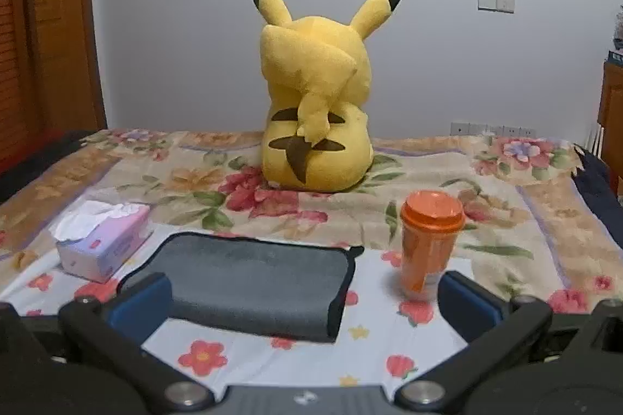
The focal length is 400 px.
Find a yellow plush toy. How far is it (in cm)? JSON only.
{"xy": [315, 60], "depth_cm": 73.0}
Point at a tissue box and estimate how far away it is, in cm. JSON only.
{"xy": [94, 256], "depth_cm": 51.3}
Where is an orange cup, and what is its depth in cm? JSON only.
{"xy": [433, 217], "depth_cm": 45.4}
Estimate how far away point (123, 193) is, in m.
0.846
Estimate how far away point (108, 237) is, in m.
0.548
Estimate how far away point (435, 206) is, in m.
0.474
